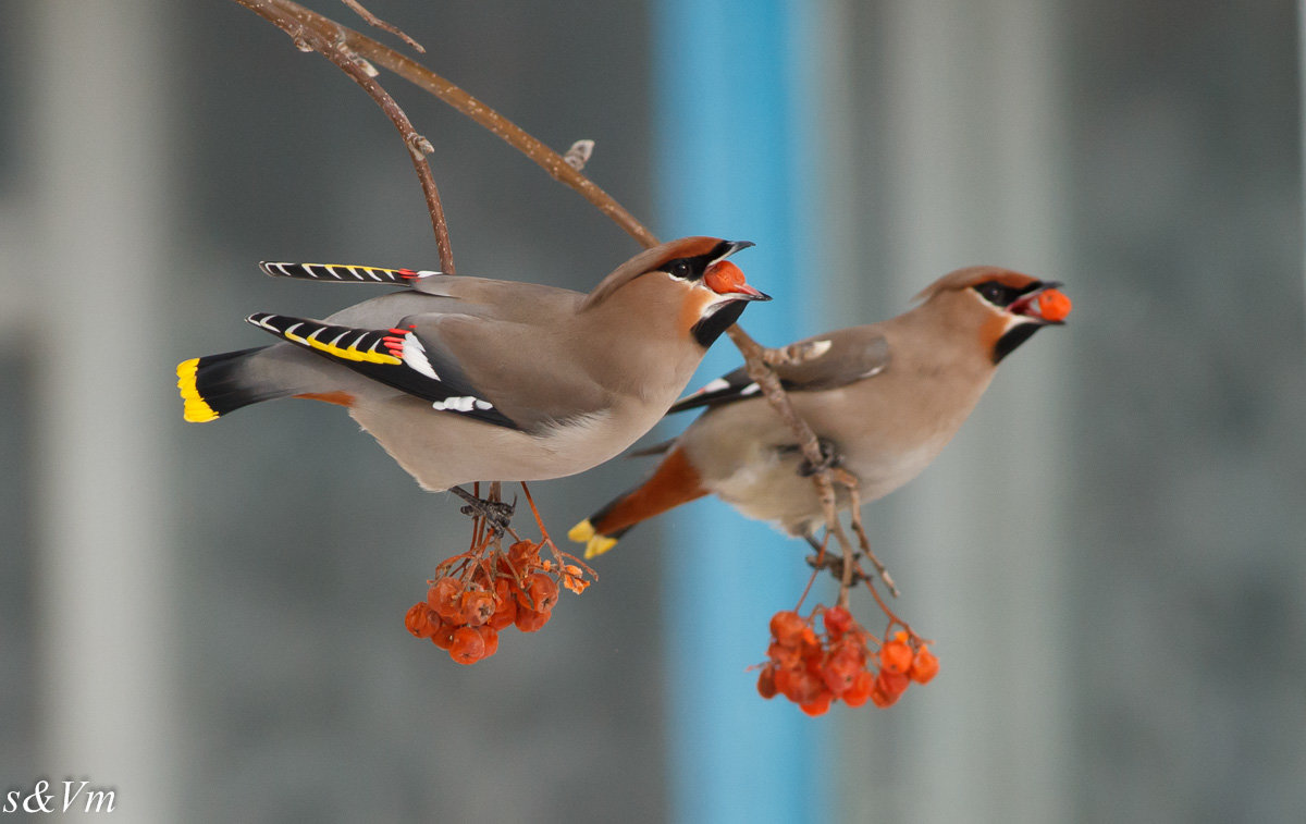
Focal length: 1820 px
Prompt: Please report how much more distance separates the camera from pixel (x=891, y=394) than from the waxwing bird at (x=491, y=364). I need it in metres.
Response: 0.145

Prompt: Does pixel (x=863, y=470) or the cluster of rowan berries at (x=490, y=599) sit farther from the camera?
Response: pixel (x=863, y=470)

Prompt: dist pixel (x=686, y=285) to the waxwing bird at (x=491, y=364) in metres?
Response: 0.063

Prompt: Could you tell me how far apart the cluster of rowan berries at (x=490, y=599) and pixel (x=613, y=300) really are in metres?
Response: 0.099

